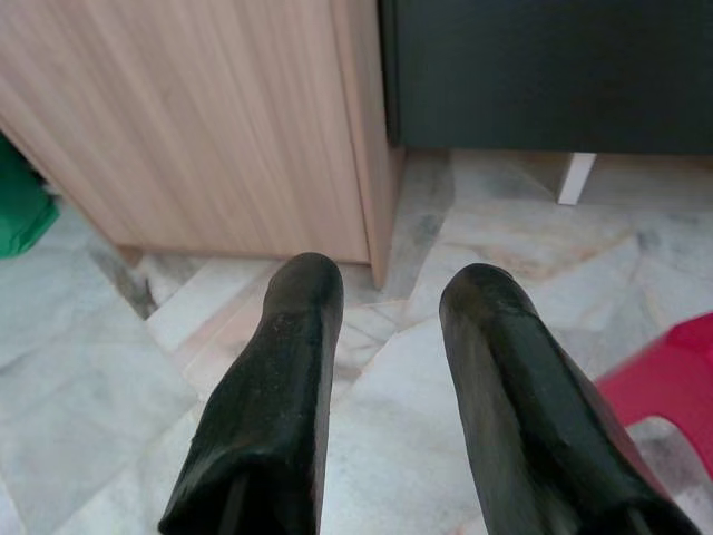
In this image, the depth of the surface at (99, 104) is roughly 0.624 m.
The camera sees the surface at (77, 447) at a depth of 0.770 m.
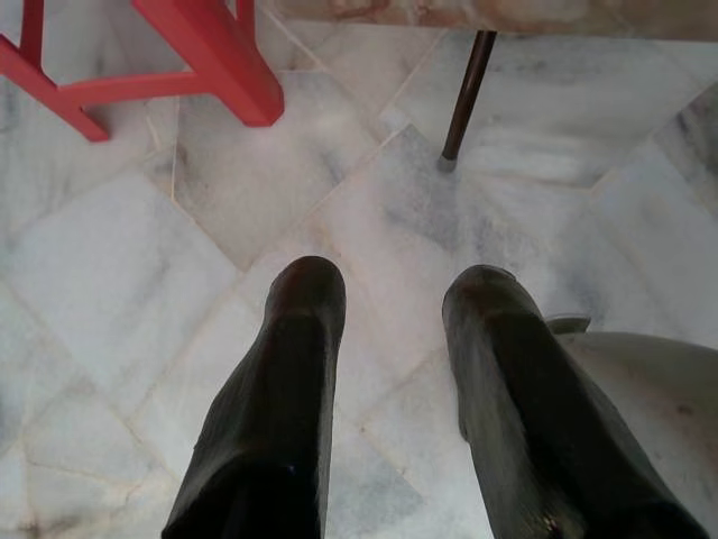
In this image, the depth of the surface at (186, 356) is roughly 0.677 m.
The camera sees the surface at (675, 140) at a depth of 0.623 m.
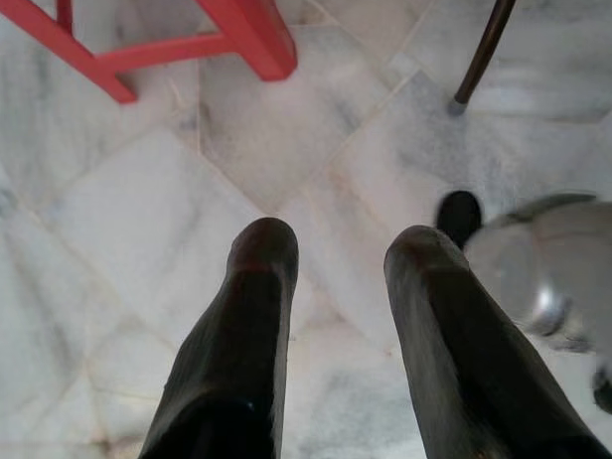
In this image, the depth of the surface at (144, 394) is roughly 0.707 m.
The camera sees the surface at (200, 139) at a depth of 0.682 m.
